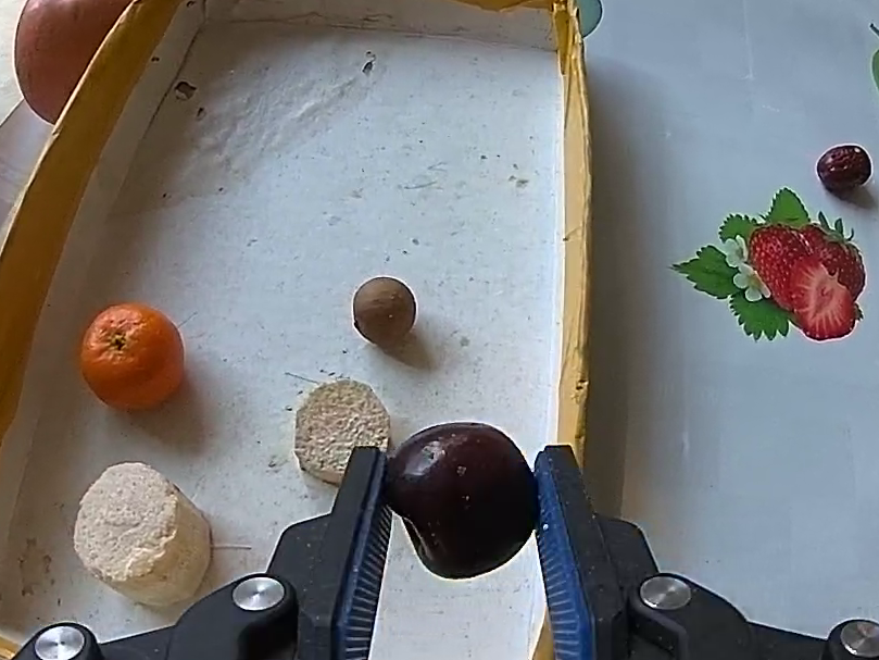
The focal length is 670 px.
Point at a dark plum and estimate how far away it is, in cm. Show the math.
Location: (463, 500)
Endpoints: (406, 530), (526, 460)
Size in pixels = sqrt((526 - 406)**2 + (530 - 460)**2) = 139 px
Real size ~ 2.4 cm
Depth = focal length * real size / size in pixels = 670 * 2.4 / 139 = 11.6 cm
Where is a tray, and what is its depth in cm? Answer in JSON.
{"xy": [580, 190], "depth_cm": 22.1}
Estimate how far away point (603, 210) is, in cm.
26.6
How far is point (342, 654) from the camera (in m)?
0.074
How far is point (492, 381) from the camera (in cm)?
22.6
